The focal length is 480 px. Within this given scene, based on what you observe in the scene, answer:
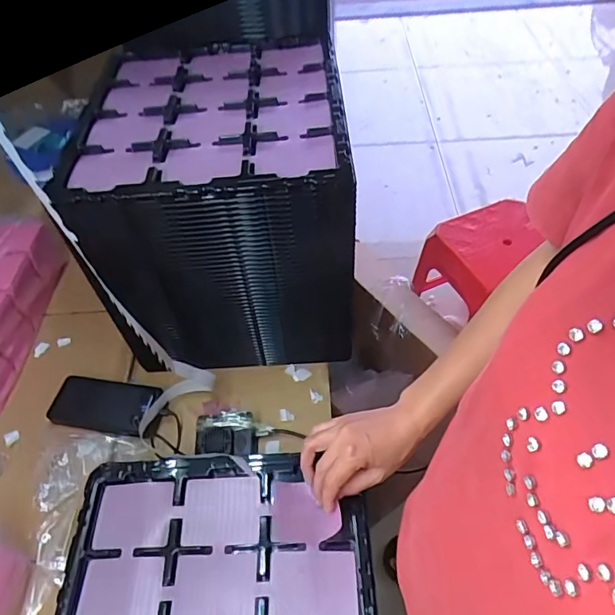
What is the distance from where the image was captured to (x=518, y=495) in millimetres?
252

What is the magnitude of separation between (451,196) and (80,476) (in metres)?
2.15

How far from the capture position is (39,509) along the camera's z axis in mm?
617

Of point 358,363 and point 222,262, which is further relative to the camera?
point 358,363

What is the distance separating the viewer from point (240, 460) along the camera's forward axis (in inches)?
23.18

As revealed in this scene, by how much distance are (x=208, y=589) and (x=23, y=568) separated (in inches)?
9.52

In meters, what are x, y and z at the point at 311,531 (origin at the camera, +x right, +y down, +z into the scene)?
(0.004, 0.252, 0.541)

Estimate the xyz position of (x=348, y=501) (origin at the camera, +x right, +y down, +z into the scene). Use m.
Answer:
(0.047, 0.224, 0.556)

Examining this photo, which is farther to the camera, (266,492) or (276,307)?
(276,307)

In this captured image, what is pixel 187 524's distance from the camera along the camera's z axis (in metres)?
0.55

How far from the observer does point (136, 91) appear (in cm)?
70.3

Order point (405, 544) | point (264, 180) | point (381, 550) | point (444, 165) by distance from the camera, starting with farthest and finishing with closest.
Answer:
1. point (444, 165)
2. point (381, 550)
3. point (264, 180)
4. point (405, 544)

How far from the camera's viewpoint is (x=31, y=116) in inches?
47.09

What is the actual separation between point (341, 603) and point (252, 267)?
389mm

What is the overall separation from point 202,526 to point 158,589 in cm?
7.4

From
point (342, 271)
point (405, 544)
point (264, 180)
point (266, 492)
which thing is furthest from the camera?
point (342, 271)

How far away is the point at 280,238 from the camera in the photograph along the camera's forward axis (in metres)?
0.58

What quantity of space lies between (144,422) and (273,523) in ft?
0.81

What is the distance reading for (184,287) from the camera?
0.62m

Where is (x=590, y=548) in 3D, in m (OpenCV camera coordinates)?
(0.123, 0.104, 0.208)

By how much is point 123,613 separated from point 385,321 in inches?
30.53

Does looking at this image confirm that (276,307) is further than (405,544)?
Yes

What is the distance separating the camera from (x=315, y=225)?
1.892 ft
